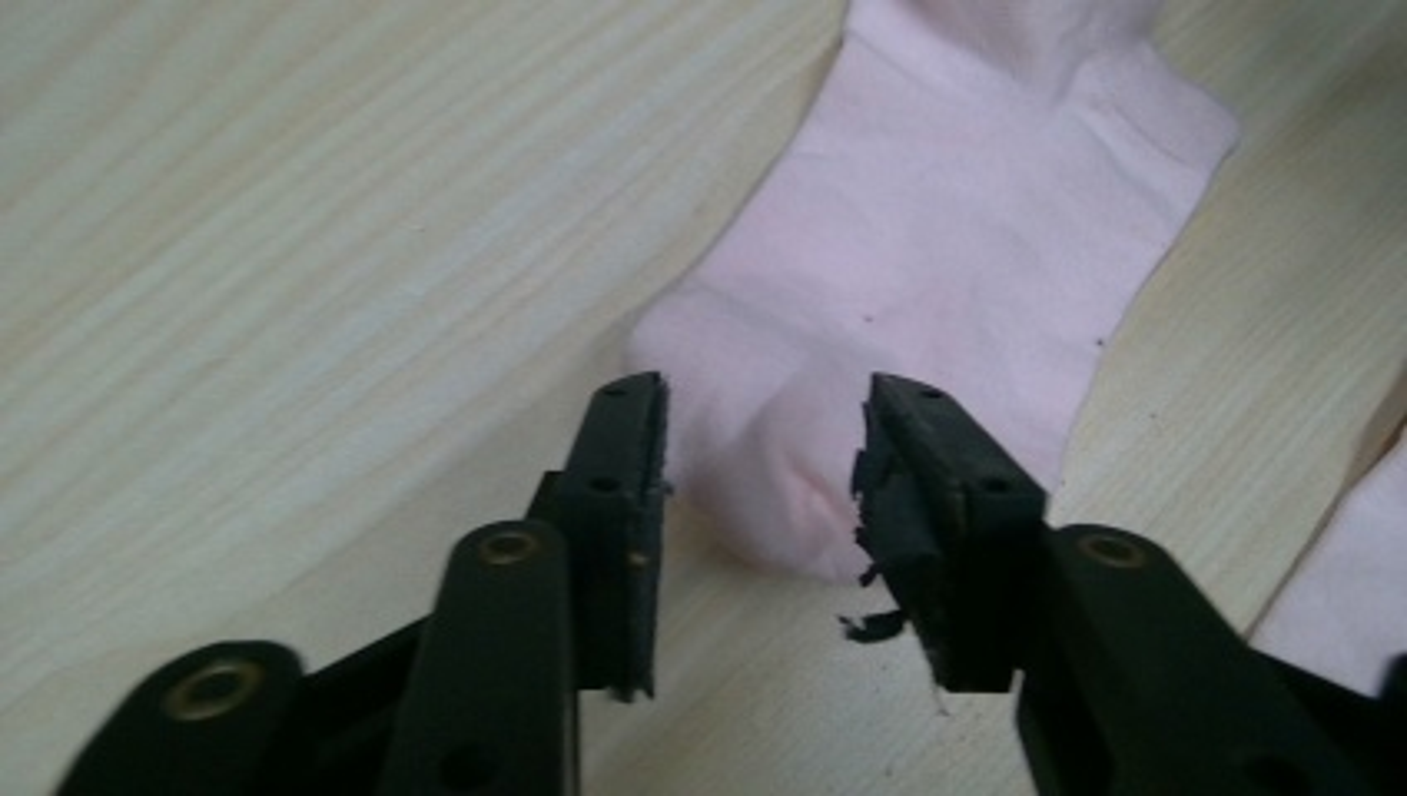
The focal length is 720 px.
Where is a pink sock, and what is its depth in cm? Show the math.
Position in the image: (940, 250)
Edges: (778, 164), (1090, 371)
Size in the image = sqrt((1090 - 778)^2 + (371 - 164)^2) = 374 px
Physical size: about 8.0 cm
Distance = focal length * physical size / size in the image = 720 * 8.0 / 374 = 15.4 cm
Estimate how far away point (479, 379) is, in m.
0.141
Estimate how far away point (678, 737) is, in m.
0.131
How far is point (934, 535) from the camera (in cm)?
7.9
